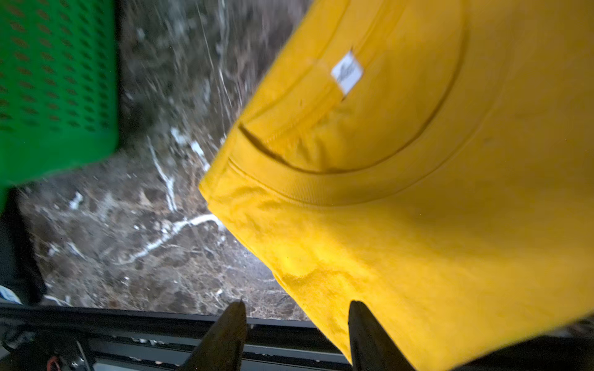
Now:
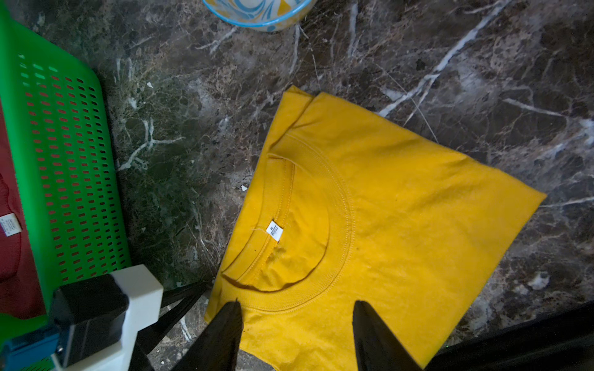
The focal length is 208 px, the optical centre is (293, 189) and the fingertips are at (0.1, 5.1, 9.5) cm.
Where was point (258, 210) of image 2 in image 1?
[330, 28]
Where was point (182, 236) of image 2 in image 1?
[194, 59]
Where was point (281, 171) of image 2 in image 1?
out of view
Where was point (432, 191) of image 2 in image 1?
out of view
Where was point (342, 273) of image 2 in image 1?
[437, 175]
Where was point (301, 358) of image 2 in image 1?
[317, 276]
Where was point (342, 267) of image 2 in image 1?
[441, 166]
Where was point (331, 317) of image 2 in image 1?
[383, 237]
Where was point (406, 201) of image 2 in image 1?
out of view
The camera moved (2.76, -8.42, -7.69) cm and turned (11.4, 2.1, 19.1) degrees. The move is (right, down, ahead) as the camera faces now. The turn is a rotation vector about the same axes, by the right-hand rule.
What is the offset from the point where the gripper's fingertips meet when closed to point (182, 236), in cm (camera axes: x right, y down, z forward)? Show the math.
Match in image 1: (194, 59)
Lens distortion: small, but non-square pixels can throw off triangulation
Depth ≈ 25.3 cm
Right of the camera ≈ -13.5 cm
Down from the camera ≈ 5.3 cm
Offset = (right, down, depth) − fingertips = (-13.5, 5.3, 25.3) − (0.1, 5.1, 9.5) = (-13.6, 0.2, 15.8) cm
Between the fingers? no
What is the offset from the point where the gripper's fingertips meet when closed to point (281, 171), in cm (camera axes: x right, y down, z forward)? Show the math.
Match in image 1: out of view, so can't triangulate
Depth ≈ 20.1 cm
Right of the camera = (x − centre x) × depth / focal length = (281 − 293) × 20.1 / 208 = -1.2 cm
Down from the camera = (y − centre y) × depth / focal length = (171 − 189) × 20.1 / 208 = -1.7 cm
Offset = (right, down, depth) − fingertips = (-1.2, -1.7, 20.1) − (0.1, 5.1, 9.5) = (-1.3, -6.8, 10.6) cm
Between the fingers? no
